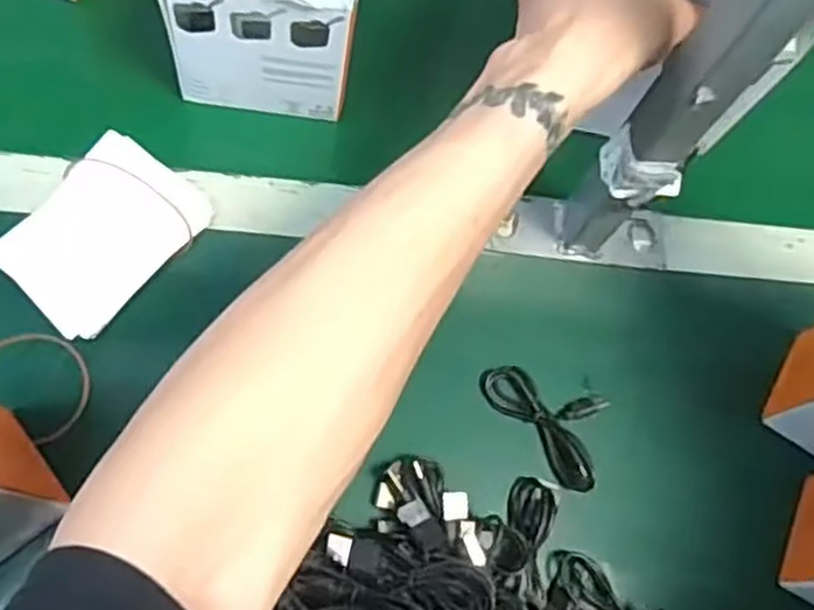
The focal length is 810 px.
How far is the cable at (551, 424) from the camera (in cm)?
44.7
